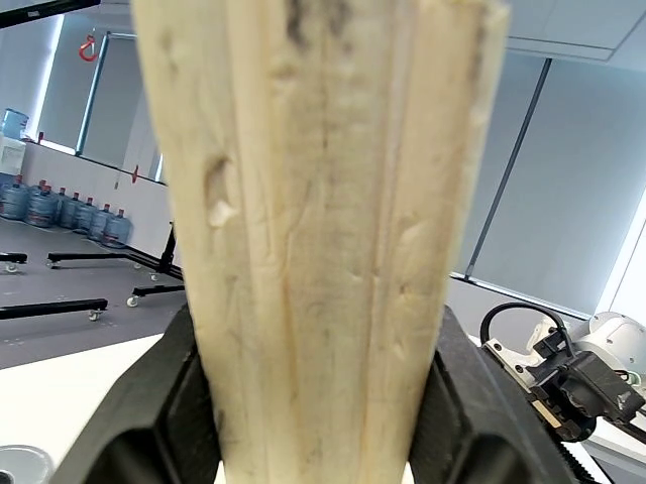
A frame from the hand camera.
Find the distance between the spot at pixel (214, 69) and the camera. (in mm)

45

Looking at this photo, what's the depth of the spot at pixel (280, 463)? (in mm)

69

Which is the more distant of the spot at pixel (283, 433) and the spot at pixel (570, 416)?

spot at pixel (570, 416)

Of the spot at pixel (319, 371) and the spot at pixel (567, 420), which lies nearer to the camera?

spot at pixel (319, 371)

Depth of the spot at pixel (398, 328) from the viewer? (in mm)

58

Please compute the straight-line distance between the spot at pixel (570, 416) and the spot at pixel (319, 371). (in mm)

239

